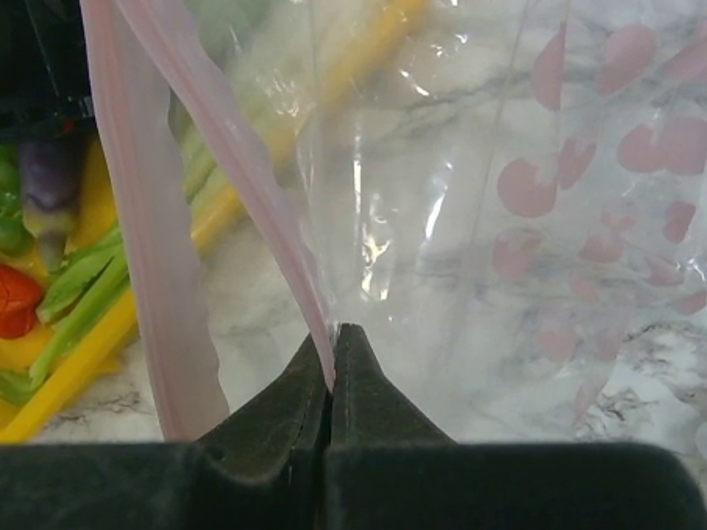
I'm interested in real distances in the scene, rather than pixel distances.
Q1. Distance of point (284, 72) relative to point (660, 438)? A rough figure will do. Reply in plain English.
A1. That's roughly 31 centimeters.

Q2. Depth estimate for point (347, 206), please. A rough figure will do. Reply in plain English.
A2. Maybe 38 centimeters.

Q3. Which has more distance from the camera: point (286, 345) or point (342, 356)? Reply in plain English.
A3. point (286, 345)

